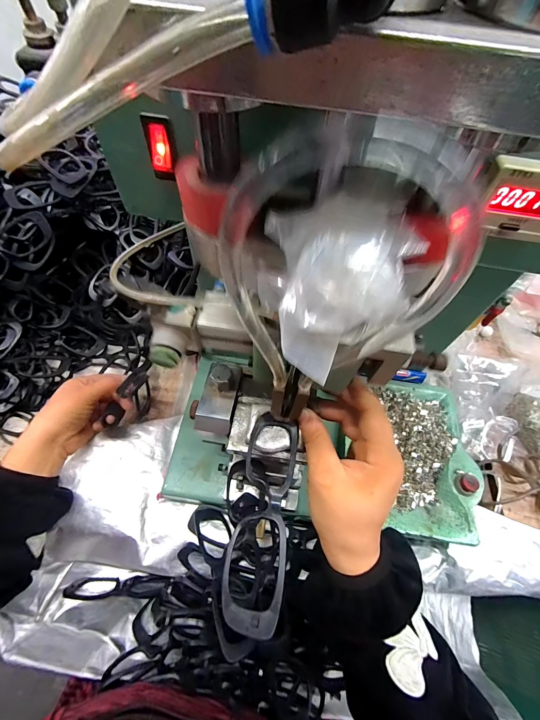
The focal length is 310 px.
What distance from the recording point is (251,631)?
0.18m

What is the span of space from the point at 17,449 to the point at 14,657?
0.25 meters

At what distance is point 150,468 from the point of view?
16.80 inches

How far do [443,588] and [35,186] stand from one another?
29.68 inches

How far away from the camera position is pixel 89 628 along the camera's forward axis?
388 mm

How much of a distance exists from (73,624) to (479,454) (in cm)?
61.9

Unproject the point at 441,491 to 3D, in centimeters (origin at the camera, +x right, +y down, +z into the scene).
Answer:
(21.3, 16.4, 38.0)

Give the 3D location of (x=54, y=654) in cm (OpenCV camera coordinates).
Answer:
(-25.8, 35.3, 36.6)

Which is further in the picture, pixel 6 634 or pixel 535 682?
pixel 535 682

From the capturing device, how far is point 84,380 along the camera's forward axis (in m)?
0.41

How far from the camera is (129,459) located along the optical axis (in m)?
0.42

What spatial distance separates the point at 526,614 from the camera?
984mm

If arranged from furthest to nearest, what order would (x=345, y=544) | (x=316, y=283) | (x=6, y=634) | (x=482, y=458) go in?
(x=482, y=458) > (x=6, y=634) > (x=345, y=544) > (x=316, y=283)

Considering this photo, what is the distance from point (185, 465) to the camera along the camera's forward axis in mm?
395

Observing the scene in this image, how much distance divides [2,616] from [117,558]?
5.71 inches

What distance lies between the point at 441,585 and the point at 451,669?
0.16 m

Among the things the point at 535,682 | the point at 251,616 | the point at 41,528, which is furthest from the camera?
the point at 535,682

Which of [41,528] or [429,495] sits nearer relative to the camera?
[41,528]

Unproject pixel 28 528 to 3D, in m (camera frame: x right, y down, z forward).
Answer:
(-0.254, 0.177, 0.321)

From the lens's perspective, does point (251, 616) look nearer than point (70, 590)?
Yes

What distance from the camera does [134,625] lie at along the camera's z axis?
0.39 meters

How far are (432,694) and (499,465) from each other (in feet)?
1.17

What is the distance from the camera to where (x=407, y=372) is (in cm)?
44.4
